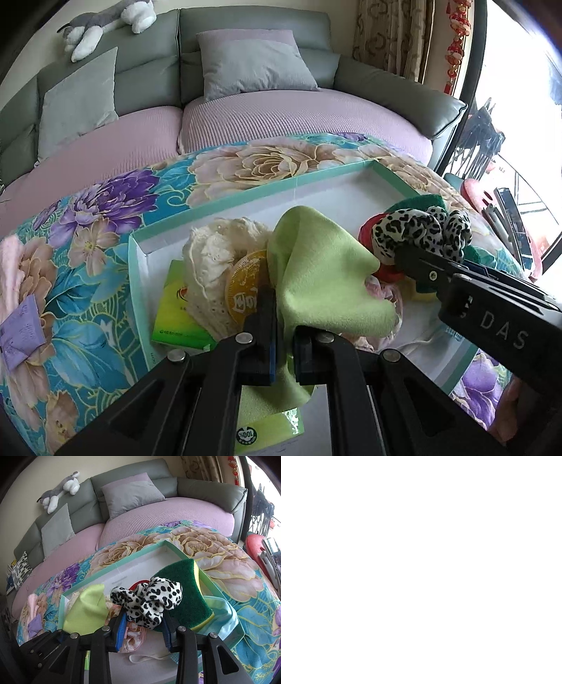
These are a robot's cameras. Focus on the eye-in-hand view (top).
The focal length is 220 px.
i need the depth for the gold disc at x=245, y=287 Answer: 4.2 in from the camera.
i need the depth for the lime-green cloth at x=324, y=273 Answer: 3.8 in from the camera.
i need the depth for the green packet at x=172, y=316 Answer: 4.8 in from the camera.
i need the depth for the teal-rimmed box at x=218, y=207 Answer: 7.4 in from the camera.
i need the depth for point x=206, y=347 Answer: 4.4 in from the camera.
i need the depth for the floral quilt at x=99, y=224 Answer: 7.7 in from the camera.
